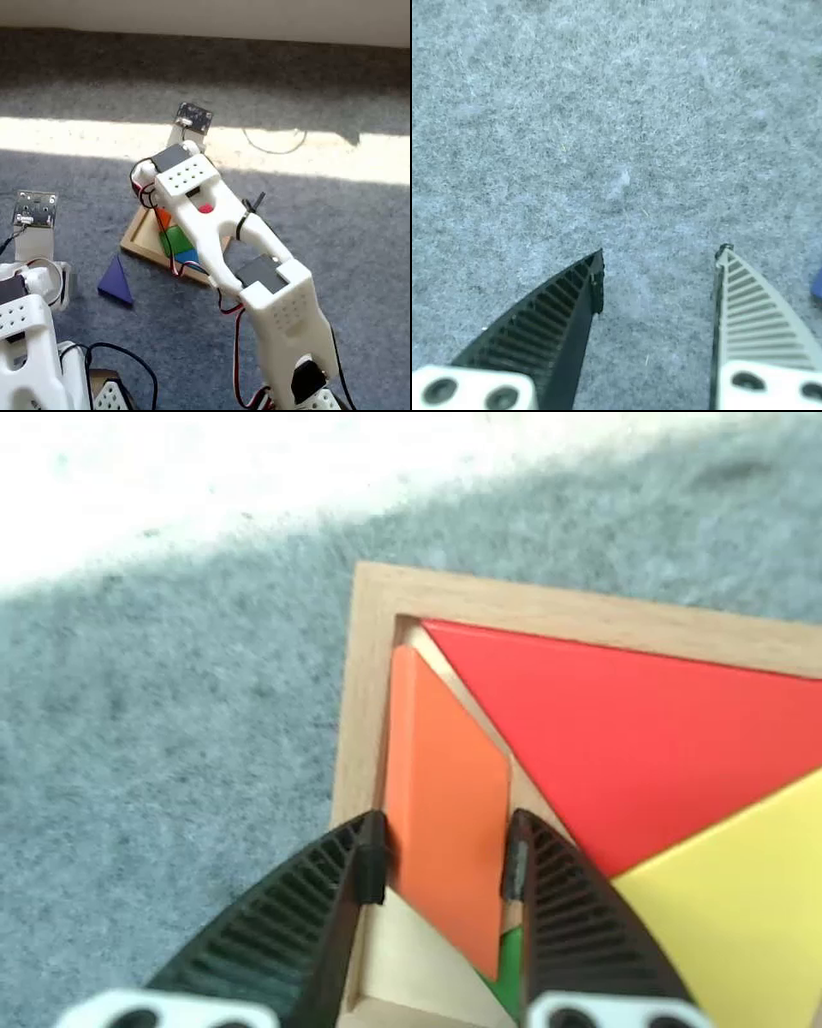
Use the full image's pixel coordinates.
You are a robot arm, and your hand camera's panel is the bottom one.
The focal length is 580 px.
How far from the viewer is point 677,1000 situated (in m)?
0.077

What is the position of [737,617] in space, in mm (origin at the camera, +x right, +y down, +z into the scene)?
(59, -19, 110)

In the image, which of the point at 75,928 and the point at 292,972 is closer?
the point at 292,972

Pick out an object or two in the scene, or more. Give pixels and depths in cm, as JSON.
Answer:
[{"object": "red triangle", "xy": [603, 732], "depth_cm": 11.8}, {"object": "orange parallelogram", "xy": [444, 783], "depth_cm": 11.6}]

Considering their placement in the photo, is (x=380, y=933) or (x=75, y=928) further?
(x=75, y=928)

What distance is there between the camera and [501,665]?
12.1 cm

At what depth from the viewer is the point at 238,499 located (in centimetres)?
13.1

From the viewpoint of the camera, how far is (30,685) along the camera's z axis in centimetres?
15.4

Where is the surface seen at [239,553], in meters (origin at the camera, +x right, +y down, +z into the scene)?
(-0.043, -0.039, 0.134)

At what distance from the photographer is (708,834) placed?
11.8 centimetres

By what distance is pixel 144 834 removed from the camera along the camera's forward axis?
159mm

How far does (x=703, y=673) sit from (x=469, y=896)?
64 mm

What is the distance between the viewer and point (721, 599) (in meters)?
0.115

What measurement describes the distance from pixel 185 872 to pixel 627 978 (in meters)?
0.122

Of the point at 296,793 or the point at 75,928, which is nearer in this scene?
the point at 296,793

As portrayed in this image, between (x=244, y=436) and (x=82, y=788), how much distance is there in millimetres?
102

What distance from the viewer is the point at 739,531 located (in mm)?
112

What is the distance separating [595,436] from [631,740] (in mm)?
60
